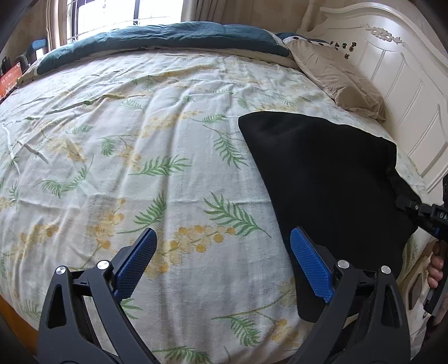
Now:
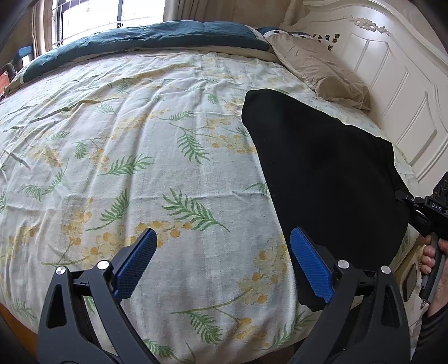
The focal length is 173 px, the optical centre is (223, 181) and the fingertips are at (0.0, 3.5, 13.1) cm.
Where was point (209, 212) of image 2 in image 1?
[251, 217]
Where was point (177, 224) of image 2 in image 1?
[220, 229]
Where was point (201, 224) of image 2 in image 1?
[244, 229]
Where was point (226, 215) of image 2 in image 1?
[266, 221]
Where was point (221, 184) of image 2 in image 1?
[260, 190]
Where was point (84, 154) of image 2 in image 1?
[112, 151]
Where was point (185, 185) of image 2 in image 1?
[226, 189]
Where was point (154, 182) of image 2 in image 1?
[193, 185]
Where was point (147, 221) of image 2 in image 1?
[189, 225]
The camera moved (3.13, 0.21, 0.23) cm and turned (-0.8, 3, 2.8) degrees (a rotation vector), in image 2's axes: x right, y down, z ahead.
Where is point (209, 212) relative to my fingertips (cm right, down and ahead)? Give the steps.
Match in image 1: (251, 217)
Lens distortion: small
With the camera's turn undone = (251, 217) rotated by (0.8, -3, -2.8) degrees = (243, 213)
Parallax in x = 243 - 209 = 34 px
Pixels from centre = 243 - 223 = 20 px
Depth = (focal length * move right - pixels from centre * move ahead) / parallax = (173 * 3.13 - 20 * 0.23) / 34 = (541.49 - 4.6) / 34 = 536.89 / 34 = 15.8 cm
Right of the camera = (x - centre x) * depth / focal length = (209 - 223) * 15.8 / 173 = -1.3 cm
Down from the camera = (y - centre y) * depth / focal length = (212 - 181) * 15.8 / 173 = 2.8 cm
Offset = (right, down, depth) - fingertips = (-1.3, 2.8, 15.8) - (0.0, 3.5, 13.1) = (-1.3, -0.7, 2.7) cm
Between the fingers? no
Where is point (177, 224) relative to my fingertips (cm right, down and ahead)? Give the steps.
Match in image 1: (220, 229)
Lens distortion: small
With the camera's turn undone = (220, 229) rotated by (0.8, -3, -2.8) degrees = (213, 227)
Parallax in x = 213 - 177 = 36 px
Pixels from centre = 213 - 223 = -10 px
Depth = (focal length * move right - pixels from centre * move ahead) / parallax = (173 * 3.13 - (-10) * 0.23) / 36 = (541.49 - (-2.3)) / 36 = 543.79 / 36 = 15.1 cm
Right of the camera: about -4.2 cm
Down from the camera: about 3.9 cm
Offset = (right, down, depth) - fingertips = (-4.2, 3.9, 15.1) - (0.0, 3.5, 13.1) = (-4.2, 0.4, 2.0) cm
Between the fingers? no
